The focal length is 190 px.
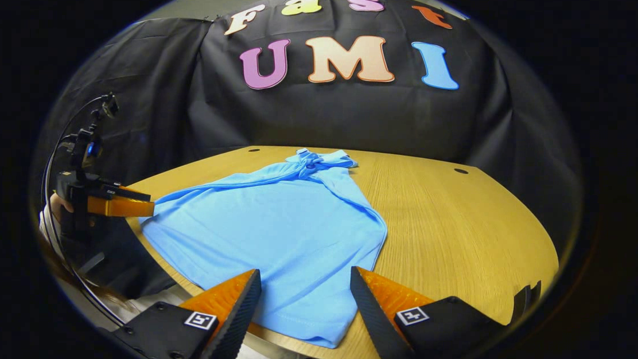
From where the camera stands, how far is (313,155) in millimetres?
442

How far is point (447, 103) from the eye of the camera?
1.844 feet

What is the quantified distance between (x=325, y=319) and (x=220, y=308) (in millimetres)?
79

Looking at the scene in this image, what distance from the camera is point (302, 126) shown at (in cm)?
81.5

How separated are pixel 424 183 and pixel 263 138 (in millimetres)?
762

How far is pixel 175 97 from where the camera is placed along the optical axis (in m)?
0.70

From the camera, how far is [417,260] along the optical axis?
162 millimetres

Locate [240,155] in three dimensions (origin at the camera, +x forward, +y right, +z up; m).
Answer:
(0.687, -0.314, 0.113)

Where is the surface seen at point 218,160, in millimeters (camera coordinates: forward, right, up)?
(620, -377, 87)

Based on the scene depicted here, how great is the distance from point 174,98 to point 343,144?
0.98m

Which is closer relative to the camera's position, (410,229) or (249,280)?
(249,280)

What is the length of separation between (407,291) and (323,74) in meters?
0.84

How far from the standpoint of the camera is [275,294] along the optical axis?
126 millimetres

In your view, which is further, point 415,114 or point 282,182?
point 415,114

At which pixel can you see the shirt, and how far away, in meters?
[276,229], 0.229 meters

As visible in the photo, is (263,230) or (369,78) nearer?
(263,230)

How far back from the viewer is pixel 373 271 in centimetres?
15.6

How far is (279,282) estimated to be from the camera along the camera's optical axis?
142mm
